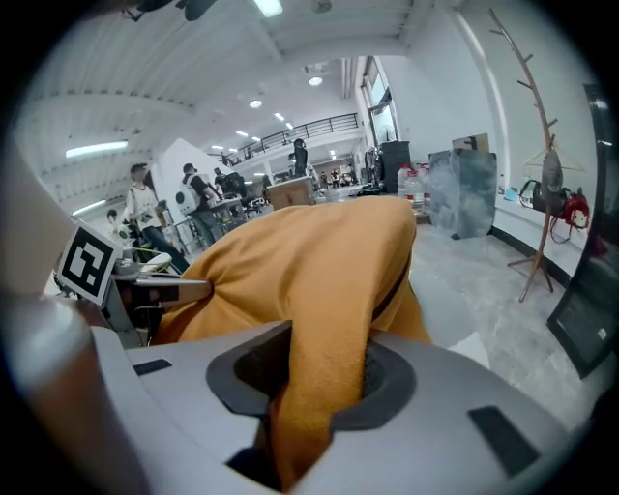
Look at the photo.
Work out how far the spot at pixel (237, 177) is from the camera's viewpoint. Report lengths in centimeters.
311 centimetres
is the spot at pixel (425, 205) nearer to camera compared to the spot at pixel (278, 203)
Write 1 for yes and 0 for no.
1
Is the spot at pixel (422, 140) in front of the spot at pixel (426, 193), as seen from the camera? Write 1 for yes and 0 for no.
0
Could you check which is nearer to the camera, the spot at pixel (436, 225) or the spot at pixel (420, 144)?
the spot at pixel (436, 225)
What's the spatial distance between the spot at pixel (420, 144) and the spot at pixel (436, 225), in centimeters?
184 centimetres
